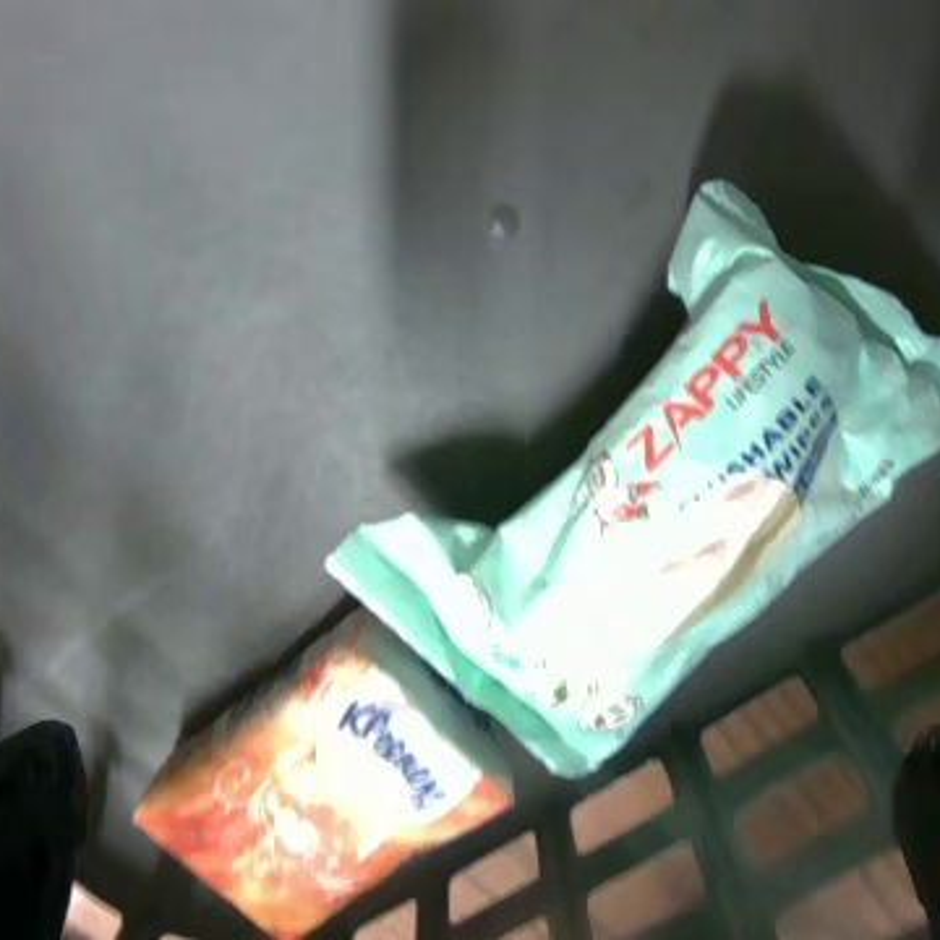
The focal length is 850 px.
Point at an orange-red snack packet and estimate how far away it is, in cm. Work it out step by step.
Position in the image: (340, 774)
Edges: (251, 699), (385, 876)
Span in pixels = √((385 - 251)² + (876 - 699)²) = 222 px
Actual span ≈ 5.0 cm
Distance from the camera = focal length · actual span / span in pixels = 850 · 5.0 / 222 = 19.1 cm
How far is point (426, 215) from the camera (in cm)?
16.8
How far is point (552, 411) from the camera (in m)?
0.18
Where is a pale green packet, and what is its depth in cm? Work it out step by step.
Position in the image: (562, 609)
Edges: (454, 684), (858, 283)
Span in pixels = √((858 - 454)² + (684 - 283)²) = 569 px
Actual span ≈ 11.0 cm
Distance from the camera = focal length · actual span / span in pixels = 850 · 11.0 / 569 = 16.4 cm
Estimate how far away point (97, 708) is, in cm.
20.9
